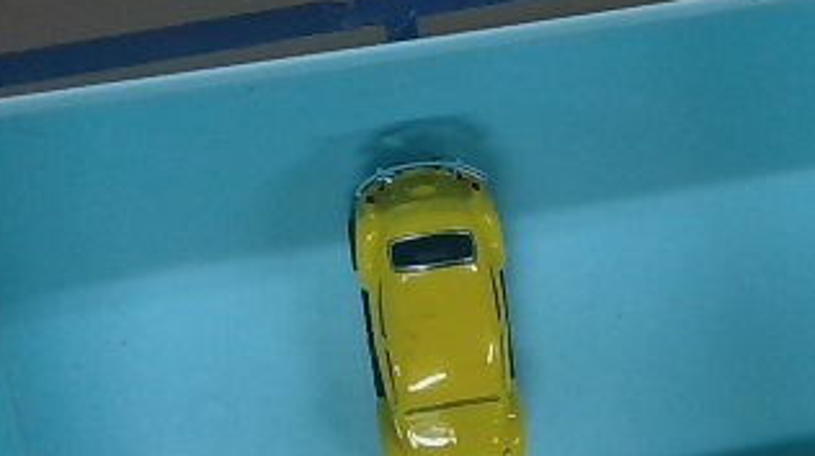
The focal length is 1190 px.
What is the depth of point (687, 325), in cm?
40.8
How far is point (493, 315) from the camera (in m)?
0.36
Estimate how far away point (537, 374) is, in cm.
40.6
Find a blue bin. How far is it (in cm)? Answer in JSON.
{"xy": [793, 204], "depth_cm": 40.2}
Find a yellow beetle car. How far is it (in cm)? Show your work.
Location: (426, 233)
Edges: (367, 337), (507, 314)
Size in pixels = sqrt((507 - 367)^2 + (337 - 314)^2) = 142 px
Real size ≈ 4.3 cm
Depth = focal length * real size / size in pixels = 1190 * 4.3 / 142 = 36.0 cm
